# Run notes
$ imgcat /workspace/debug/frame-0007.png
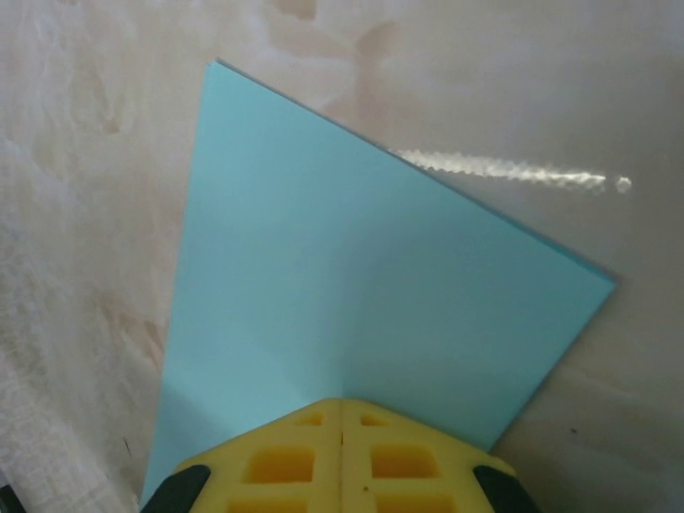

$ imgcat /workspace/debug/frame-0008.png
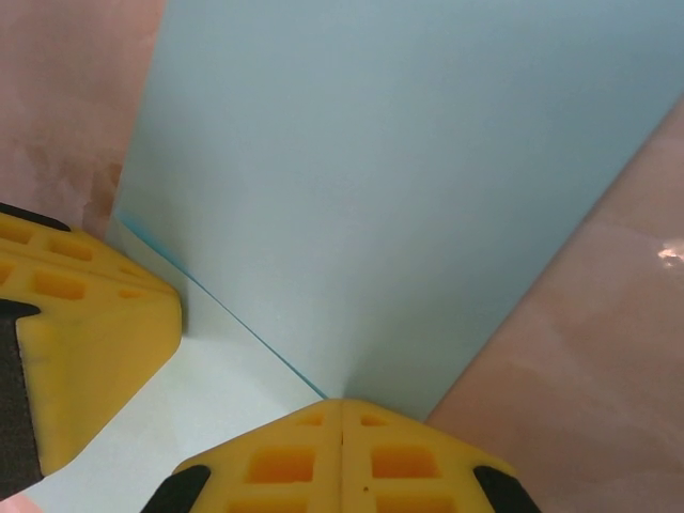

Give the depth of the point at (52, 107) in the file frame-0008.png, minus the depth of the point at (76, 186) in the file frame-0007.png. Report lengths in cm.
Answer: -4.7 centimetres
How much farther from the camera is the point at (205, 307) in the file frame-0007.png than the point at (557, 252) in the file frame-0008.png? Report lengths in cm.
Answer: 5.0 centimetres
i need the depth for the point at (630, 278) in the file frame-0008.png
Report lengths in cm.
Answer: 6.6 centimetres
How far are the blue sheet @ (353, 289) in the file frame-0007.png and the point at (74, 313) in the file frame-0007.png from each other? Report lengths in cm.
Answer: 16.5 centimetres
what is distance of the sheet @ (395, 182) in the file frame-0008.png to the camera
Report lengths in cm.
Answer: 7.8 centimetres
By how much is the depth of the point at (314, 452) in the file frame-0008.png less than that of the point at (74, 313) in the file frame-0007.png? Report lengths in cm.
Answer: 12.2 centimetres
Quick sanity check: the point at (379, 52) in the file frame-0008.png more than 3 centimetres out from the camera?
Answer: Yes
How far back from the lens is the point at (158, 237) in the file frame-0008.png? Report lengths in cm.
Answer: 10.6 centimetres
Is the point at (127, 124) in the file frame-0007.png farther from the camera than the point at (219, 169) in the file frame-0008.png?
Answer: Yes
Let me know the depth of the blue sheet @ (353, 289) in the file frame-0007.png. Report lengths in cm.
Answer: 8.5 centimetres
